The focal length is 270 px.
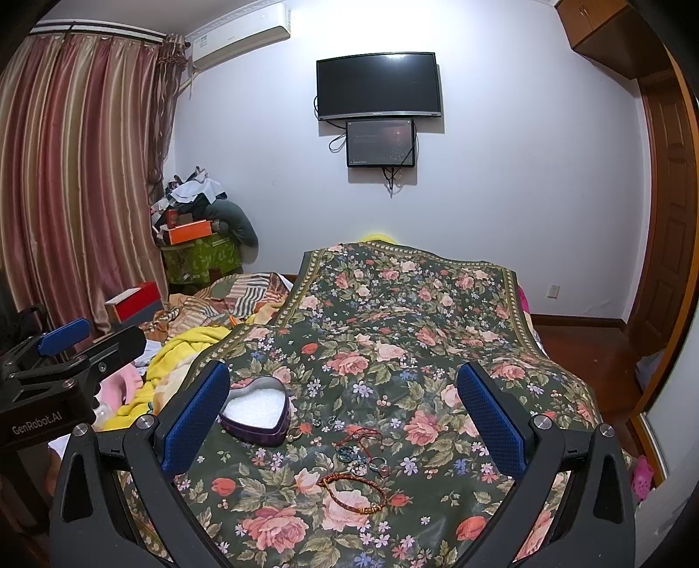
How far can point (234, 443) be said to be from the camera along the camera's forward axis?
28.0 centimetres

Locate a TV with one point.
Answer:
[378,85]

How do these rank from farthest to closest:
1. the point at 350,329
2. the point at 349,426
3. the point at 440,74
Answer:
the point at 440,74, the point at 350,329, the point at 349,426

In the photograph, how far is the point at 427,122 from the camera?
50.57 inches

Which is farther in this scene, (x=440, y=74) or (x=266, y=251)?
(x=266, y=251)

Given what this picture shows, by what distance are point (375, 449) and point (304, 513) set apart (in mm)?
119

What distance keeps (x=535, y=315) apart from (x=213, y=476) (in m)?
1.947

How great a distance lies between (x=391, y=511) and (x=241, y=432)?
19.7 centimetres

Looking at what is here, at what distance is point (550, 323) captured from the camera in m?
1.460

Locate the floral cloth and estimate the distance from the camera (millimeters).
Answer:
[393, 315], 616 millimeters

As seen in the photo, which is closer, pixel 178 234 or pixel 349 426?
pixel 349 426

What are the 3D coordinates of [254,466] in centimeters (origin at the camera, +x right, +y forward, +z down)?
(-10.0, 25.2, 20.6)

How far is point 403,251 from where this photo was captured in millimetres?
968

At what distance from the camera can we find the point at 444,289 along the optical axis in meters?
0.786

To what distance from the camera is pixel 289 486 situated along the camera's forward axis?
0.761 ft

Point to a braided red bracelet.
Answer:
(354, 494)

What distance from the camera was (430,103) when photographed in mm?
1183

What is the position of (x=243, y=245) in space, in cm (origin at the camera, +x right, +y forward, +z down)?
(-73.0, 191.3, -32.4)

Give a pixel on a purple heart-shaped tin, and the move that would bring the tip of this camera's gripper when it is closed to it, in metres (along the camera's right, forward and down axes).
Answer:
(257, 413), offset (-0.108, 0.178, 0.123)

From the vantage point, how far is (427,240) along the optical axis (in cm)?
155.7

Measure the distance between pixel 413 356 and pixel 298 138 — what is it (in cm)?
158.6
